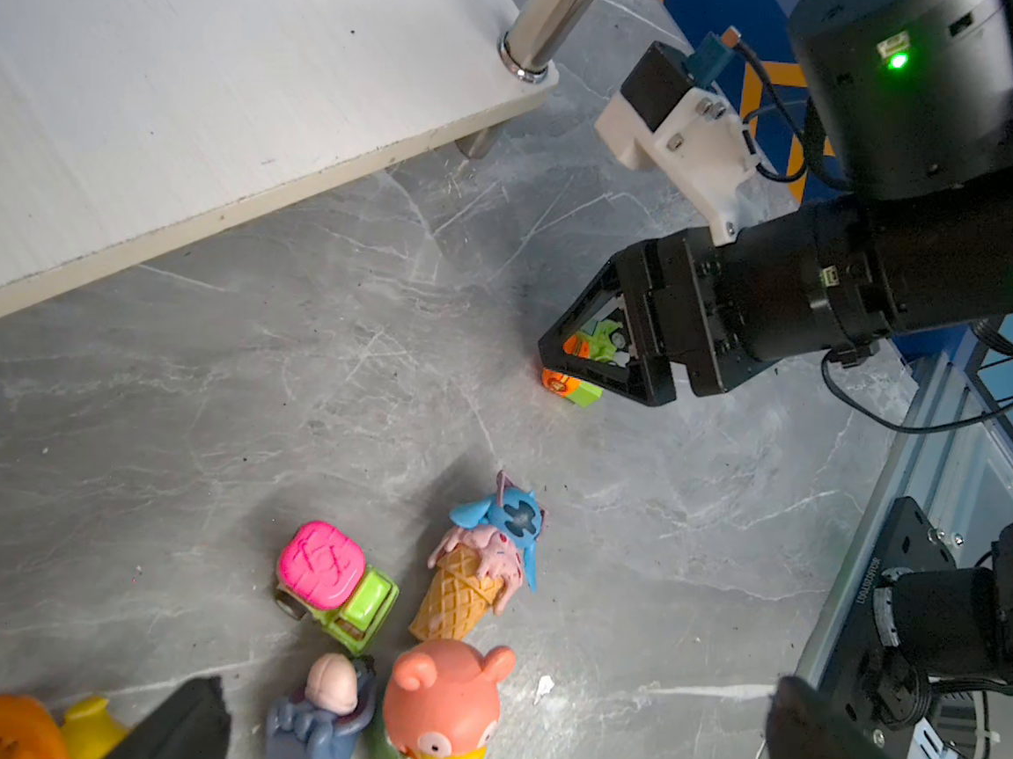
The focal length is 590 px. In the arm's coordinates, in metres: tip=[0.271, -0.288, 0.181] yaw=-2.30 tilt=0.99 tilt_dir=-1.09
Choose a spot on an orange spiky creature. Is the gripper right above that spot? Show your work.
Orange spiky creature: at (11, 748)
Where the gripper would land: (284, 686)
Error right in the picture ≈ -0.076 m
Error up in the picture ≈ -0.012 m
Picture right, in the arm's axes = (cos(yaw), sin(yaw)) = (cos(-2.30), sin(-2.30)) = (-0.666, -0.746)
Picture up, in the arm's axes = (-sin(yaw), cos(yaw)) = (0.746, -0.666)
Move = error right × picture right + error up × picture up = -0.076 × (-0.666, -0.746) + (-0.012) × (0.746, -0.666) = (0.042, 0.065) m
New position = tip + move = (0.271, -0.288) + (0.042, 0.065) = (0.313, -0.223) m
Distance to move = √(0.042² + 0.065²) = 0.077 m
Lined up (within 0.02 m)? 0.077 ≥ 0.02, so no
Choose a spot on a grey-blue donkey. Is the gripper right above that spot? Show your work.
Grey-blue donkey: at (319, 734)
Where the gripper would land: (284, 686)
Error right in the picture ≈ 0.006 m
Error up in the picture ≈ -0.013 m
Picture right, in the arm's axes = (cos(yaw), sin(yaw)) = (cos(-2.30), sin(-2.30)) = (-0.666, -0.746)
Picture up, in the arm's axes = (-sin(yaw), cos(yaw)) = (0.746, -0.666)
Move = error right × picture right + error up × picture up = 0.006 × (-0.666, -0.746) + (-0.013) × (0.746, -0.666) = (-0.014, 0.004) m
New position = tip + move = (0.271, -0.288) + (-0.014, 0.004) = (0.257, -0.284) m
Distance to move = √((-0.014)² + 0.004²) = 0.015 m
Lined up (within 0.02 m)? 0.015 < 0.02, so yes
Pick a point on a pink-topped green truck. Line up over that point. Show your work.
Pink-topped green truck: at (336, 579)
Where the gripper would land: (284, 686)
Error right in the picture ≈ 0.007 m
Error up in the picture ≈ 0.033 m
Picture right, in the arm's axes = (cos(yaw), sin(yaw)) = (cos(-2.30), sin(-2.30)) = (-0.666, -0.746)
Picture up, in the arm's axes = (-sin(yaw), cos(yaw)) = (0.746, -0.666)
Move = error right × picture right + error up × picture up = 0.007 × (-0.666, -0.746) + 0.033 × (0.746, -0.666) = (0.020, -0.027) m
New position = tip + move = (0.271, -0.288) + (0.020, -0.027) = (0.291, -0.315) m
Distance to move = √(0.020² + (-0.027)²) = 0.034 m
Lined up before the move (within 0.02 m)? 0.034 ≥ 0.02, so no
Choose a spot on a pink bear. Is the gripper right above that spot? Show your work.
Pink bear: at (446, 715)
Where the gripper would land: (284, 686)
Error right in the picture ≈ 0.042 m
Error up in the picture ≈ -0.008 m
Picture right, in the arm's axes = (cos(yaw), sin(yaw)) = (cos(-2.30), sin(-2.30)) = (-0.666, -0.746)
Picture up, in the arm's axes = (-sin(yaw), cos(yaw)) = (0.746, -0.666)
Move = error right × picture right + error up × picture up = 0.042 × (-0.666, -0.746) + (-0.008) × (0.746, -0.666) = (-0.034, -0.026) m
New position = tip + move = (0.271, -0.288) + (-0.034, -0.026) = (0.237, -0.314) m
Distance to move = √((-0.034)² + (-0.026)²) = 0.043 m
Lined up (within 0.02 m)? 0.043 ≥ 0.02, so no
